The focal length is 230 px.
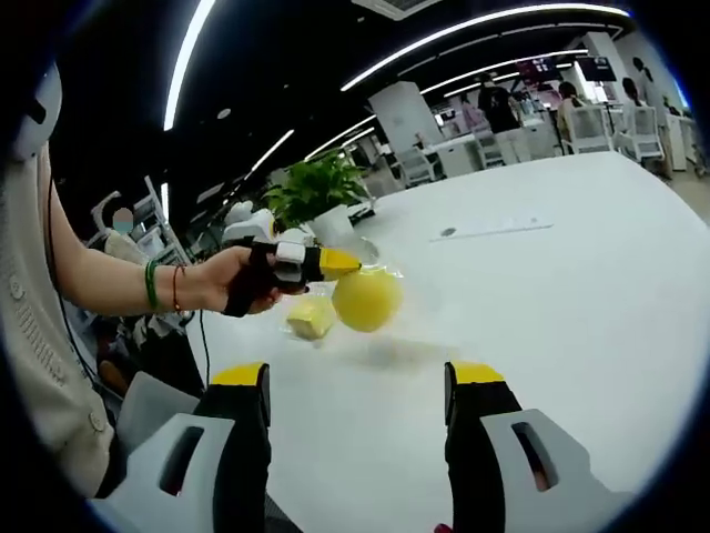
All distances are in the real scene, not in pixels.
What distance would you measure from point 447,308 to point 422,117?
19.066 feet

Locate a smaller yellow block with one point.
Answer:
[311,320]

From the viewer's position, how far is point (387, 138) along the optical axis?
16.817 ft

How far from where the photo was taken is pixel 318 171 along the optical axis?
75.2 cm

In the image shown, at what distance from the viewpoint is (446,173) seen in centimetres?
287.9

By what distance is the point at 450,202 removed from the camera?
0.710m

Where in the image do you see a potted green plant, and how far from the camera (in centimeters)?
(316, 189), 76.1 centimeters

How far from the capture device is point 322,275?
274 millimetres

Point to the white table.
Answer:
(578, 277)

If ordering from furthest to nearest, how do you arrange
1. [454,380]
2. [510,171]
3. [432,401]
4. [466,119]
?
[466,119], [510,171], [432,401], [454,380]

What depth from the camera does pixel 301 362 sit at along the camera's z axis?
1.203 ft

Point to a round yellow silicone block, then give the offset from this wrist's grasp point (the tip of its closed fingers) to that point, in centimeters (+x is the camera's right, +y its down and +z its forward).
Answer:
[367, 298], offset (0.1, -1.6, 12.7)

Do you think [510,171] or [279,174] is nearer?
[510,171]

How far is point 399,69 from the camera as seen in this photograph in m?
3.901

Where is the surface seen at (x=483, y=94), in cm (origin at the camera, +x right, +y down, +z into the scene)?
(145.9, -193.0, 188.8)

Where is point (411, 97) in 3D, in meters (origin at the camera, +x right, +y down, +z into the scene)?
(1.326, -4.021, 4.562)

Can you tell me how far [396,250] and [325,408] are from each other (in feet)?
1.383

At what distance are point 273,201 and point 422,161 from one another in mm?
2846

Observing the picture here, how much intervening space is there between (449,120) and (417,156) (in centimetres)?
268.2

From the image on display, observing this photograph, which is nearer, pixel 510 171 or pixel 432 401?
pixel 432 401

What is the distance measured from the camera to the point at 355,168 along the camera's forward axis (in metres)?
0.795
